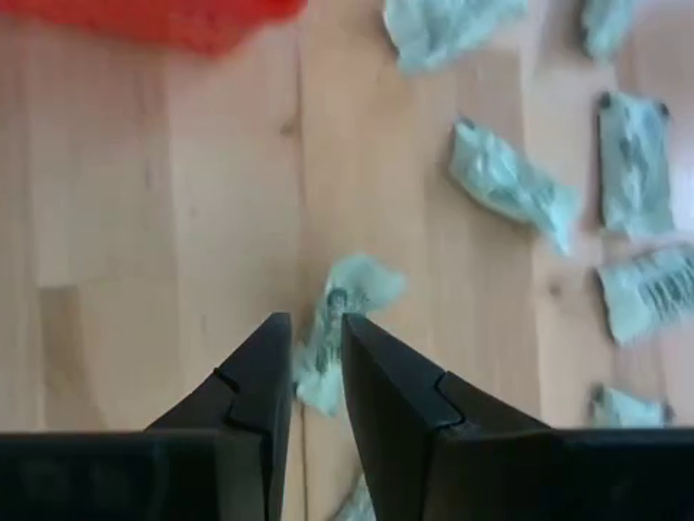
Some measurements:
<question>If the photo were rotated 360 degrees, which side would the pale green paper packet at (x=511, y=187) end up on, right or left?</question>
<answer>right</answer>
<question>After a horizontal flip (left swapped with right), which half of the image would the pale green paper packet at (x=511, y=187) be in, left or right?</question>
<answer>left</answer>
<question>Would the part of the red basket at (x=145, y=23) survive a crop that discards the left half of the image?</question>
<answer>no</answer>
